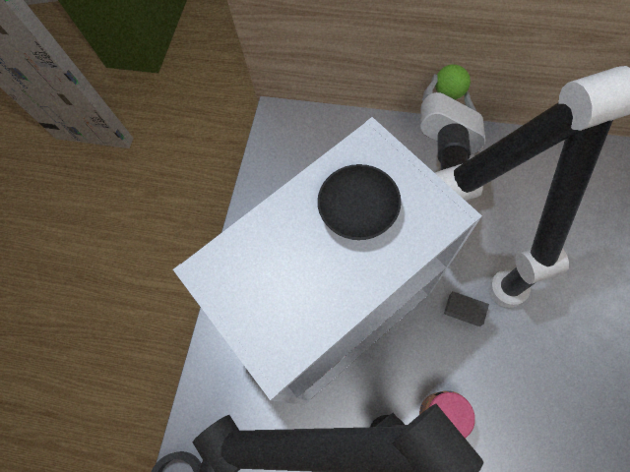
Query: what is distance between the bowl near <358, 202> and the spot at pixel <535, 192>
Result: 60.3 cm.
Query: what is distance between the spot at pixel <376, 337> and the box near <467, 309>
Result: 18.6 cm.
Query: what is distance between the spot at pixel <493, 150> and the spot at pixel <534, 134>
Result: 5.9 cm.
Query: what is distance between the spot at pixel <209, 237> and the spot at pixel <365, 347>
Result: 123.2 cm.
